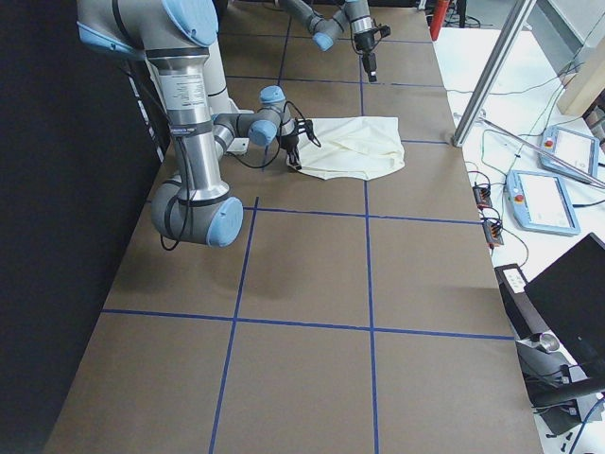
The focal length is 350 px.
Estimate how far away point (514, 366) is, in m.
0.950
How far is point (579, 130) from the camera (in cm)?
166.0
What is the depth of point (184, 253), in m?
1.152
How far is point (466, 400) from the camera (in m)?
0.901
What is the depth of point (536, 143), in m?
1.591
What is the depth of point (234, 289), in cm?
107.6
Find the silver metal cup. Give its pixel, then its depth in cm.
(549, 342), 106.2 cm
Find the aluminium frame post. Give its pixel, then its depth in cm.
(519, 16), 101.4 cm
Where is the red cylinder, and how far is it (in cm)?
(439, 15), 201.0 cm
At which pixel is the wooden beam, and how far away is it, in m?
(581, 89), 1.613 m
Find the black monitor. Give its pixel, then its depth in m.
(570, 291), 0.864 m
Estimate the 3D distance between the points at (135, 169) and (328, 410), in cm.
101.4
